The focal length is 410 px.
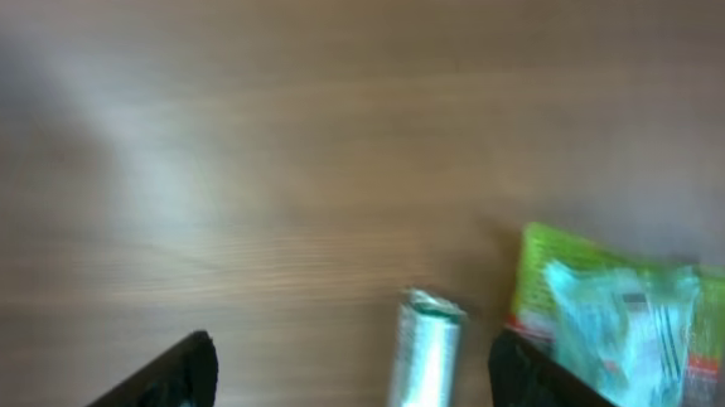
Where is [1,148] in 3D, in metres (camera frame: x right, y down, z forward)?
(-0.234, -0.036, 0.259)

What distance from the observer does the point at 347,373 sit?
0.869 feet

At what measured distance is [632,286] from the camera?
0.697ft

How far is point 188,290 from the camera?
0.861ft

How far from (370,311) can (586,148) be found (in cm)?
17.5

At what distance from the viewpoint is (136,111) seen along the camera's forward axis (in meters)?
0.260

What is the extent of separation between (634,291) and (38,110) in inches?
14.52

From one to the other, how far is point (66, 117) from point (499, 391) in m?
0.296

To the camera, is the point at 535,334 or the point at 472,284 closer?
the point at 535,334

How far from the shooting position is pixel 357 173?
0.863ft

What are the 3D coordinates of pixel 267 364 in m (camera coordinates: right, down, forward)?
(-0.062, 0.105, 0.264)

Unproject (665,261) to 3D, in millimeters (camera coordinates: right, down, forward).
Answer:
(197, 38, 267)

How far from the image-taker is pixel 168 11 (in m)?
0.259

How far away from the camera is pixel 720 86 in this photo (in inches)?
10.43

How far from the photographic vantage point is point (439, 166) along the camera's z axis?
0.864ft

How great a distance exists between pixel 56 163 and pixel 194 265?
112 mm

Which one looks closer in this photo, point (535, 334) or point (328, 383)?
point (535, 334)

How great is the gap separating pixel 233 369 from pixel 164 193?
123mm

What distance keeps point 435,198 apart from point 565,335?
0.353ft

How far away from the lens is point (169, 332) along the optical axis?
0.263m
